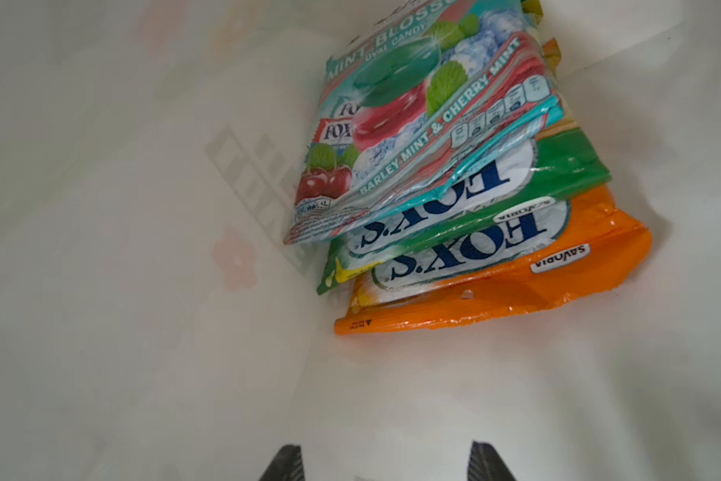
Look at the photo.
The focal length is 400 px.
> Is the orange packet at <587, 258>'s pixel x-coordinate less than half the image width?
no
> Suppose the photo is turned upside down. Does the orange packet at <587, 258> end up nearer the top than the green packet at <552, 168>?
yes
